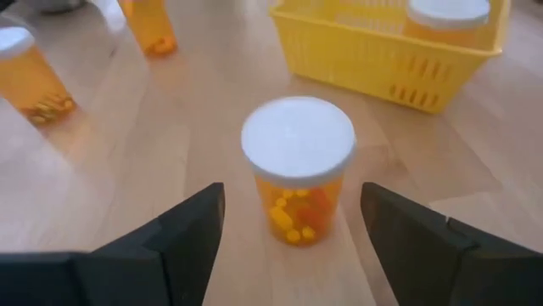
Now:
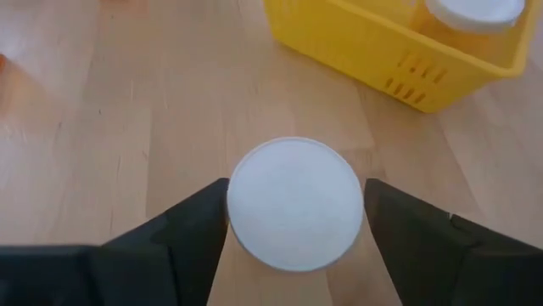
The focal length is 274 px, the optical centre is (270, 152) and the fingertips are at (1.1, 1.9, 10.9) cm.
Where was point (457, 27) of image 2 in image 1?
[439, 27]
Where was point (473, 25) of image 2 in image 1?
[451, 23]
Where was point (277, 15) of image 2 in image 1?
[291, 50]
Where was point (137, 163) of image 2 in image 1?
[176, 167]
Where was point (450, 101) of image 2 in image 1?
[450, 94]
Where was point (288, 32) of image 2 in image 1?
[301, 63]
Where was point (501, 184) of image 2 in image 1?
[520, 164]
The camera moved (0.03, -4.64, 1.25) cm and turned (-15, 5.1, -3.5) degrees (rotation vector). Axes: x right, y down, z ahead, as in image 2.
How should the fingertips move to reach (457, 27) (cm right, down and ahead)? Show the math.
Match in image 1: (439, 27)
Lens distortion: small
With the camera's turn undone = (439, 27) rotated by (15, -5.1, 3.5) degrees = (441, -51)
Shift in y = -51 - 27 = -78 px
Pixels from centre = -51 - 152 = -203 px
Depth = (focal length · move down - pixels from centre · move ahead) / shift = (274 · (-4.64) - (-203) · 1.25) / (-78) = (-1271.36 - (-253.75)) / (-78) = -1017.61 / (-78) = 13.0 cm
Right of the camera ≈ 9.0 cm
Down from the camera ≈ -6.0 cm
Offset = (right, down, depth) - fingertips = (9.0, -6.0, 13.0) - (1.1, 1.9, 10.9) = (7.9, -7.9, 2.1) cm
If I closed now, would that point be between the fingertips? no
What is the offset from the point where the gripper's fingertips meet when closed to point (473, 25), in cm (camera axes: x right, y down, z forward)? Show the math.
Match in image 1: (451, 23)
Lens distortion: small
With the camera's turn undone = (451, 23) rotated by (15, -5.1, 3.5) degrees = (455, -55)
Shift in y = -55 - 25 = -80 px
Pixels from centre = -55 - 152 = -207 px
Depth = (focal length · move down - pixels from centre · move ahead) / shift = (274 · (-4.64) - (-207) · 1.25) / (-80) = (-1271.36 - (-258.75)) / (-80) = -1012.61 / (-80) = 12.7 cm
Right of the camera ≈ 9.6 cm
Down from the camera ≈ -5.9 cm
Offset = (right, down, depth) - fingertips = (9.6, -5.9, 12.7) - (1.1, 1.9, 10.9) = (8.5, -7.8, 1.8) cm
If I closed now, would that point be between the fingertips? no
